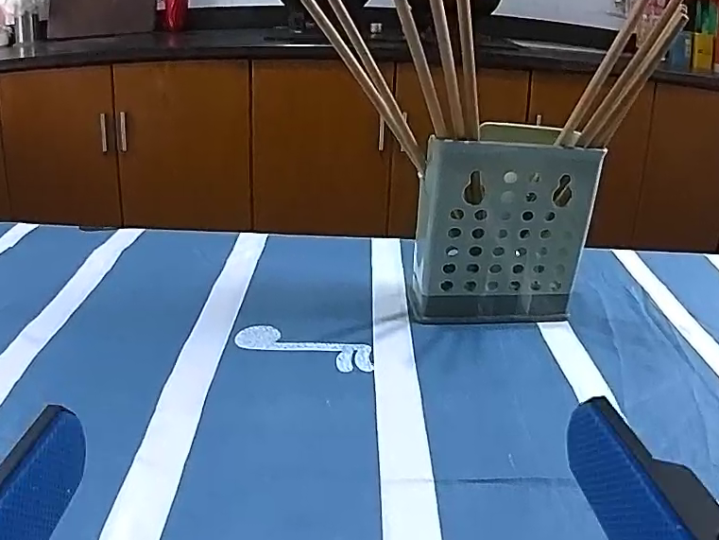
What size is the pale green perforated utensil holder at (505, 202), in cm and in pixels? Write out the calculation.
Physical size ≈ 15.6 cm
Edge pixels: (494, 321), (518, 125)
Size in the image = √((518 - 494)² + (321 - 125)²) = 197 px
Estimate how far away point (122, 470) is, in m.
0.280
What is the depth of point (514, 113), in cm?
152.8
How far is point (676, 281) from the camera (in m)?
0.515
